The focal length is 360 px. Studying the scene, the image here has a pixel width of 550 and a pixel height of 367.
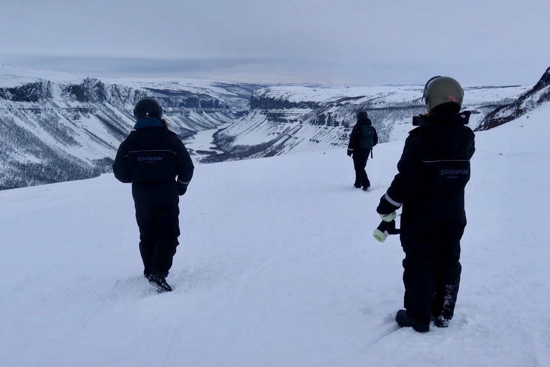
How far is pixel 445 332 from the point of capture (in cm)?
393

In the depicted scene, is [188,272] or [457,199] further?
[188,272]

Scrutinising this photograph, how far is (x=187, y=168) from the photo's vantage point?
5.47m

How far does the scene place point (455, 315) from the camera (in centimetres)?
424

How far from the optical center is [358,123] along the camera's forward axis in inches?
444

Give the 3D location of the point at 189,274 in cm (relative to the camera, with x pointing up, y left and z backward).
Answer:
(-160, 149, -634)

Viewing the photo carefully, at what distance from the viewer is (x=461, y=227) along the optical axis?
385 cm

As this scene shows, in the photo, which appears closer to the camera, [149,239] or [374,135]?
[149,239]

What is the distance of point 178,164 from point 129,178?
2.45 ft

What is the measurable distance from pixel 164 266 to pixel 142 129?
209 centimetres

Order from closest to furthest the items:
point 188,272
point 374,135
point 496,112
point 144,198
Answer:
1. point 144,198
2. point 188,272
3. point 374,135
4. point 496,112

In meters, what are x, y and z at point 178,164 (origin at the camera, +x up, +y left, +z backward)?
(0.28, 1.44, -5.43)

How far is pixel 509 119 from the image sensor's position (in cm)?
3500

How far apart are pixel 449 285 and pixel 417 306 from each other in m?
0.42

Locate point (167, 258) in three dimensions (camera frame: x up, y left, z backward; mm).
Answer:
(-1150, 1645, -5547)

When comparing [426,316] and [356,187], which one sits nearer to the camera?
[426,316]

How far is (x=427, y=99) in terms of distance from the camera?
390 centimetres

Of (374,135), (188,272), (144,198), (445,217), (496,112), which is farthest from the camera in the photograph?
(496,112)

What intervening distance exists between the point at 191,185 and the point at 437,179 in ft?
38.9

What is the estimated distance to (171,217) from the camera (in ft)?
18.0

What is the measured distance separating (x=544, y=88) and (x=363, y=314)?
5405 cm

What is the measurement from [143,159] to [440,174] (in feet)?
12.8

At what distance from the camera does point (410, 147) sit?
3758 millimetres
